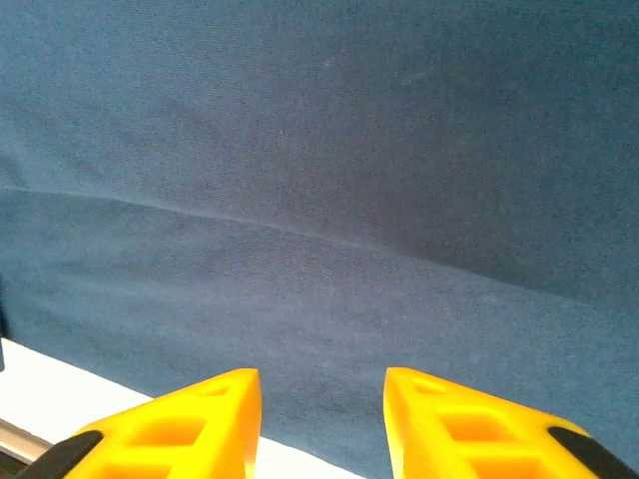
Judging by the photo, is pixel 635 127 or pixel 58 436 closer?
pixel 635 127

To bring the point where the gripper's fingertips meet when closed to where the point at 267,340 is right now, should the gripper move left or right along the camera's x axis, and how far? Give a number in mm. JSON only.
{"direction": "left", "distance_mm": 21}

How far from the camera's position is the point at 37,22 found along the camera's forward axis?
0.14 metres

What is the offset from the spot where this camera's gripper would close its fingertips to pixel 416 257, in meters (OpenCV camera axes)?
(0.031, -0.030, 0.033)

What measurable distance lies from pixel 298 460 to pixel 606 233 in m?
0.16

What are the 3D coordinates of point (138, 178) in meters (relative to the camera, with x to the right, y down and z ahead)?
(-0.069, -0.025, 0.153)

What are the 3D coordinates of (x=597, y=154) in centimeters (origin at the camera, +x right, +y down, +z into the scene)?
(7.0, -2.2, 9.7)

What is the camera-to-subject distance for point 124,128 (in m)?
0.15

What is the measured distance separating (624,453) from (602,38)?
0.12 metres

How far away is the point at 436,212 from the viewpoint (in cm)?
11.8

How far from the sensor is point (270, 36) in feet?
0.38

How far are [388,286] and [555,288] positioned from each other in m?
0.05

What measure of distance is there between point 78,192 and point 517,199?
170mm

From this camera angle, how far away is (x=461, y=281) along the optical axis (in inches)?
4.85

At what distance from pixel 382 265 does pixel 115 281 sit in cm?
12.8

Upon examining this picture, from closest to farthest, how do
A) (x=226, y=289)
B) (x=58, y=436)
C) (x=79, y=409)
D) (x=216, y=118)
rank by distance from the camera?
1. (x=216, y=118)
2. (x=226, y=289)
3. (x=79, y=409)
4. (x=58, y=436)

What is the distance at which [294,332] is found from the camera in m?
0.16

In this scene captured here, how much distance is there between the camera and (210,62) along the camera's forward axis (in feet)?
0.41

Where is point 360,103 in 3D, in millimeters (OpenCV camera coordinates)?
(13, -40, 113)

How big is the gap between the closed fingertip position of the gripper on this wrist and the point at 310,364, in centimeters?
6.9

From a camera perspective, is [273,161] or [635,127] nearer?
[635,127]

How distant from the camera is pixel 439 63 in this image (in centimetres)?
10.2

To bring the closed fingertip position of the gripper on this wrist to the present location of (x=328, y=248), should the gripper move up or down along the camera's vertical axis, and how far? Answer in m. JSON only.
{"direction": "up", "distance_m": 0.032}

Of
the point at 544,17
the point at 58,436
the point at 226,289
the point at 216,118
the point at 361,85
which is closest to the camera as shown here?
the point at 544,17

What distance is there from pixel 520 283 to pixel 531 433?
0.212 feet

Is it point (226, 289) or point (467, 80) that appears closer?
point (467, 80)

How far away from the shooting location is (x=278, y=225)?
0.457ft
